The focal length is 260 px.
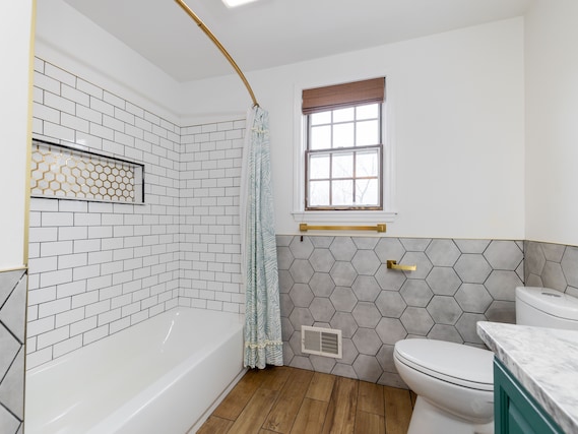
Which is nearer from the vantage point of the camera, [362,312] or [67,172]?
[67,172]

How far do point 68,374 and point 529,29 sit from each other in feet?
11.3

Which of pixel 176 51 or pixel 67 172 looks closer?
pixel 67 172

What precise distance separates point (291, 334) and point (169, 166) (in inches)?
69.9

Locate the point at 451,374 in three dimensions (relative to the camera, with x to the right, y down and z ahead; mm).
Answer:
(723, 702, 1157)

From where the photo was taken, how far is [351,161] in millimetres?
2053

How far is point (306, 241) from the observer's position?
2.06 meters

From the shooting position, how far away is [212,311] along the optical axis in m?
2.26

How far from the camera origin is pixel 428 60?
1.82 m

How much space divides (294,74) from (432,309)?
2055 millimetres

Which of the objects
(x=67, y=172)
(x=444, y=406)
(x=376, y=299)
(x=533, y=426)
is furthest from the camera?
(x=376, y=299)

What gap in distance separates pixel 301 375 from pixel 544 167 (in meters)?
2.06

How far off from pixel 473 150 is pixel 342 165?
34.2 inches

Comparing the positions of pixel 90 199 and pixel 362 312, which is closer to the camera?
pixel 90 199

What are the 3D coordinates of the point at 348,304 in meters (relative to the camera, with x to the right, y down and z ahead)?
(0.45, 0.65, 1.94)

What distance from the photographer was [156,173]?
2.15m

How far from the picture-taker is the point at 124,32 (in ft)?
5.85

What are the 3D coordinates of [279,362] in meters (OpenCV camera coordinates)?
(-0.07, 1.09, 1.94)

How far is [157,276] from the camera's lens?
2.16 m

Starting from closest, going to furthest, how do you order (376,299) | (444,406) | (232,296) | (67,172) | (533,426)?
(533,426)
(444,406)
(67,172)
(376,299)
(232,296)

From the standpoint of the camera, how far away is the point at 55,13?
58.0 inches

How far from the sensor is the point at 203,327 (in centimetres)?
222

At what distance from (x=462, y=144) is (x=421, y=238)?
2.24 ft
